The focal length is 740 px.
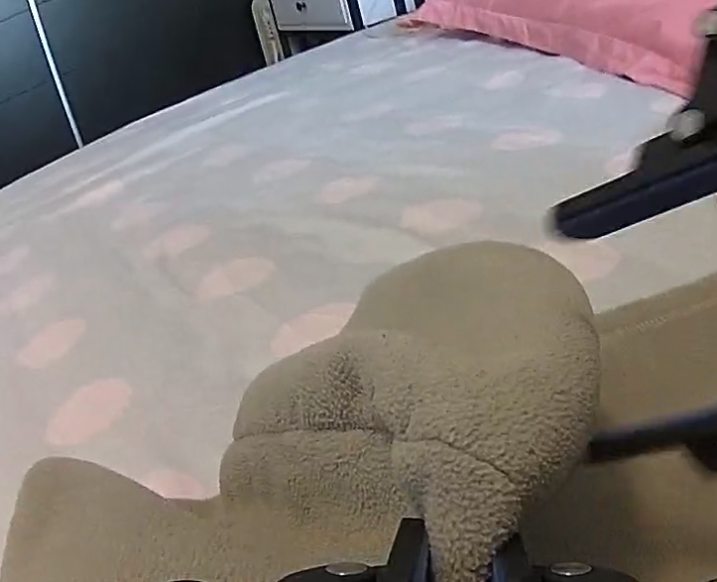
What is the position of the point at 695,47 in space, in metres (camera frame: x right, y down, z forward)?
(0.390, -0.301, 0.789)

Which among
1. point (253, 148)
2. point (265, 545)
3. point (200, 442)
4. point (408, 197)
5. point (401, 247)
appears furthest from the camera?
point (253, 148)

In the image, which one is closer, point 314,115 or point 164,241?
point 164,241

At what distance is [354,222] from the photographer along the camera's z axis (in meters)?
0.675

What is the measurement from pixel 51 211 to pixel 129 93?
4.378ft

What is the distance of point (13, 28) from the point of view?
77.28 inches

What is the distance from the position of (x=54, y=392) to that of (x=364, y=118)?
0.567m

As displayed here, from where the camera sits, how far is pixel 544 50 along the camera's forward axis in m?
1.063

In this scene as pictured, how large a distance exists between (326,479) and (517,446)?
0.052m

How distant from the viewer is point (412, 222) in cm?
64.0

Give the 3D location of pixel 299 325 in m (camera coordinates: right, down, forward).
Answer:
(-0.042, 0.024, 0.532)

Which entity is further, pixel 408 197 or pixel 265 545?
pixel 408 197

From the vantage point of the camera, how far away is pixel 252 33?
7.674ft

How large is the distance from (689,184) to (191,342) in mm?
434

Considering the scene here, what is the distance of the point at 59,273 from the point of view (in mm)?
771

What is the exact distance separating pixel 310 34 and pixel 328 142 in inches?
46.58

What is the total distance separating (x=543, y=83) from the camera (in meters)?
0.920

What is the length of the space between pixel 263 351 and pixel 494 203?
0.246m

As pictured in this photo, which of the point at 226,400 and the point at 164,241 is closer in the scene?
the point at 226,400

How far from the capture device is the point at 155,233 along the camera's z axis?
78.7cm

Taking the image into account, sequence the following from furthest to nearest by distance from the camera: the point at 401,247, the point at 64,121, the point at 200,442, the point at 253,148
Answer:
the point at 64,121
the point at 253,148
the point at 401,247
the point at 200,442

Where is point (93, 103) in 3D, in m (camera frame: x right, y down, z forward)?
(-0.827, -0.584, 2.151)

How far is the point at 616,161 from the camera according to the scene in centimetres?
65.9
